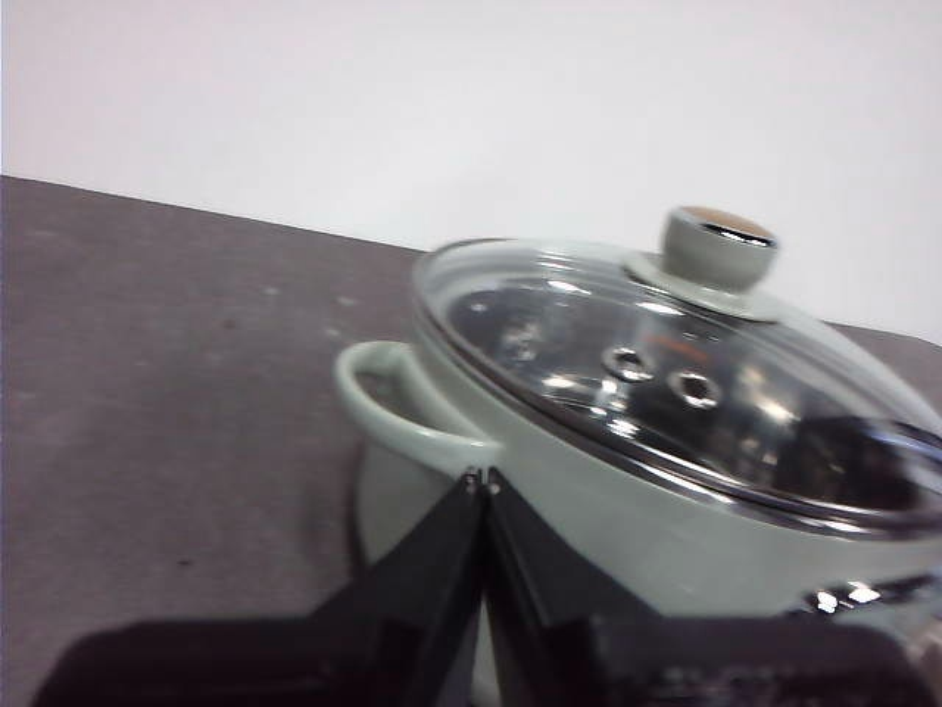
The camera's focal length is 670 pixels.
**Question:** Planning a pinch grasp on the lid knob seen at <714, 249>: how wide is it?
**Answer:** It measures about 4.3 centimeters.

